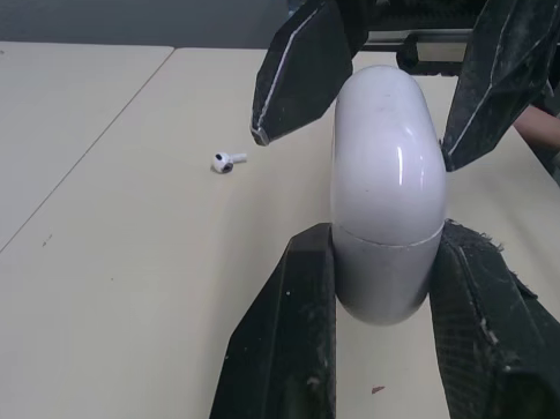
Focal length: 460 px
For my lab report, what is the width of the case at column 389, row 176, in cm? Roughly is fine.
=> 2 centimeters
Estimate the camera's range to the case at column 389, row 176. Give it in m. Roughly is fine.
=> 0.07 meters
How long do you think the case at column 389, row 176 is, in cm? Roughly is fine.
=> 5 centimeters
